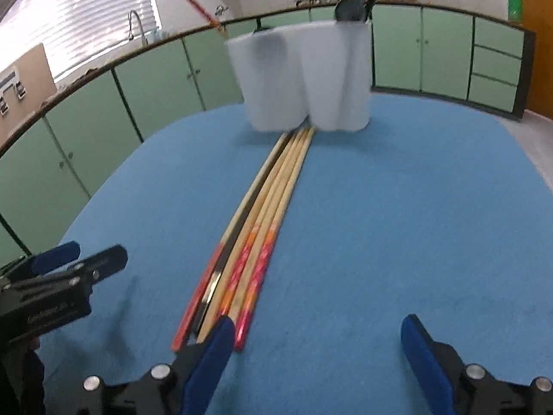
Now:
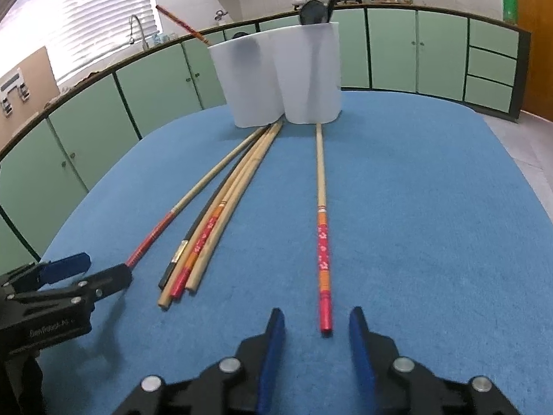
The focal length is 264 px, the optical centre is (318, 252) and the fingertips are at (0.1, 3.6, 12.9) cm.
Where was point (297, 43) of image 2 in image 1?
[330, 42]
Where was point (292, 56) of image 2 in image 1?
[324, 55]
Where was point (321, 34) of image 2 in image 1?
[356, 33]
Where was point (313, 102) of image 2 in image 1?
[344, 107]
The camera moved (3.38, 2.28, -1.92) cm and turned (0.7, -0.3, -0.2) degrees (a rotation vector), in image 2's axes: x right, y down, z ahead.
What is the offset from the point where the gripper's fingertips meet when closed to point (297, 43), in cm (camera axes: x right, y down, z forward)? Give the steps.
Same point in image 1: (330, 42)
Lens distortion: too large to triangulate
Depth: about 20.6 cm
Right of the camera: about -2.1 cm
Down from the camera: about -21.2 cm
From the fingertips = (right, down, depth) - fingertips = (-2.1, -21.2, 20.6) - (0.1, 3.6, 12.9) = (-2.2, -24.8, 7.7) cm
If I closed now, would that point be between the fingertips? no
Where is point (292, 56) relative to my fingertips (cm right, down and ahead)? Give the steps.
Same point in image 1: (324, 55)
Lens distortion: too large to triangulate
Depth: about 22.0 cm
Right of the camera: about -2.7 cm
Down from the camera: about -20.7 cm
From the fingertips = (right, down, depth) - fingertips = (-2.7, -20.7, 22.0) - (0.1, 3.6, 12.9) = (-2.8, -24.3, 9.1) cm
If I closed now, would that point be between the fingertips? no
